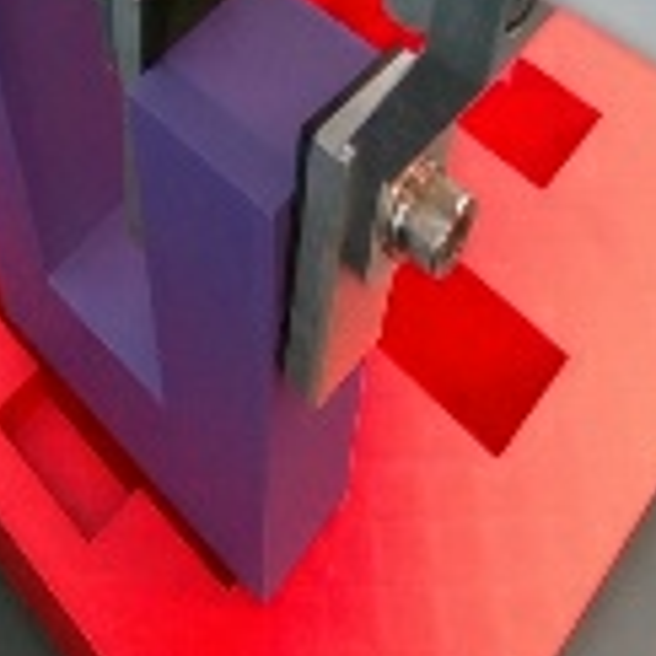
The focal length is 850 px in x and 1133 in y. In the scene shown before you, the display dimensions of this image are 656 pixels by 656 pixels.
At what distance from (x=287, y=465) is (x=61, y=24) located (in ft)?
0.27

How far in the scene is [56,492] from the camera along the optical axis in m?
0.23

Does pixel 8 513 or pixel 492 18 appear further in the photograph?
pixel 8 513

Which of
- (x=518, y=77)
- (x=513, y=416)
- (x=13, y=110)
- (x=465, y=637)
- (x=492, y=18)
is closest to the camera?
(x=492, y=18)

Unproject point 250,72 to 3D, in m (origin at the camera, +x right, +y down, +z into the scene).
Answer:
(-0.012, -0.029, 0.134)

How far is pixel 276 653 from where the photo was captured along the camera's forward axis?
192 millimetres

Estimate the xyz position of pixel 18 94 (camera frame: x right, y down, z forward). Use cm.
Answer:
(-6.3, -3.6, 16.9)

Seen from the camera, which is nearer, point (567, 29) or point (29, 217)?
point (29, 217)

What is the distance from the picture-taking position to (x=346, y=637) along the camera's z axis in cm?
19.5

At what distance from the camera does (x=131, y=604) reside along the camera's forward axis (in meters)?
0.19

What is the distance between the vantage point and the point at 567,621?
203mm

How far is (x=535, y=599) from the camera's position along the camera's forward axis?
205 millimetres

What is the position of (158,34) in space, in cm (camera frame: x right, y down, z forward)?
(-2.7, -3.4, 13.3)

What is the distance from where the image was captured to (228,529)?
0.19m

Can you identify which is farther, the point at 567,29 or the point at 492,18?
the point at 567,29

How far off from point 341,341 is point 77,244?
9.4cm

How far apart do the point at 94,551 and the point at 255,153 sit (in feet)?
0.35

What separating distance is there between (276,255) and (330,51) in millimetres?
28

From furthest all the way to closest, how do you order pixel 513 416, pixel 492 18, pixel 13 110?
1. pixel 513 416
2. pixel 13 110
3. pixel 492 18

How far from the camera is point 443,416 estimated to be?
22.7cm

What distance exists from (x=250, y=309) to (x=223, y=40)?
32 mm

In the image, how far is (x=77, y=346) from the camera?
0.20m

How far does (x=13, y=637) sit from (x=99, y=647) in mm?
68
